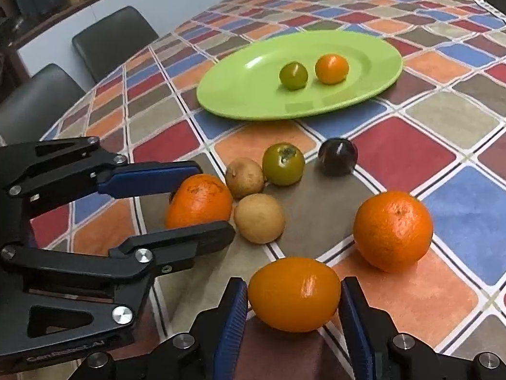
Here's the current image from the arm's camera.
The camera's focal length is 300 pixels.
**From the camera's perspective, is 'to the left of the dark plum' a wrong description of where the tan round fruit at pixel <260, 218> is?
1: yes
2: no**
2

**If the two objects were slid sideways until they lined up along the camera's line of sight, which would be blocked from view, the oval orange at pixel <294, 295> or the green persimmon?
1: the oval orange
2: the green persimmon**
2

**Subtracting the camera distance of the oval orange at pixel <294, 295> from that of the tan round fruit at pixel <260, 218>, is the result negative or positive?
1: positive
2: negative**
1

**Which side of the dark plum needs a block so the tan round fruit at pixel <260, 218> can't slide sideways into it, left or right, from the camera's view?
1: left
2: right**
1

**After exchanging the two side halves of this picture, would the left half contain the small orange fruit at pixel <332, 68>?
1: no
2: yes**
2

